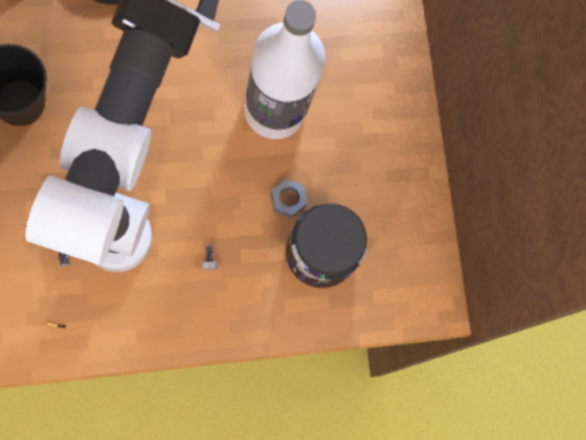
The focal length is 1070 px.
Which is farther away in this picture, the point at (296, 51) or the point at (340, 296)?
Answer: the point at (340, 296)
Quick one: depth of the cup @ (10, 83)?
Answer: 127.7 centimetres
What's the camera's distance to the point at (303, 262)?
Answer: 118.7 centimetres
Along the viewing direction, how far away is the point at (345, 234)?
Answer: 118.5 centimetres
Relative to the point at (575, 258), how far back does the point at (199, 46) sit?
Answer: 39.4 centimetres
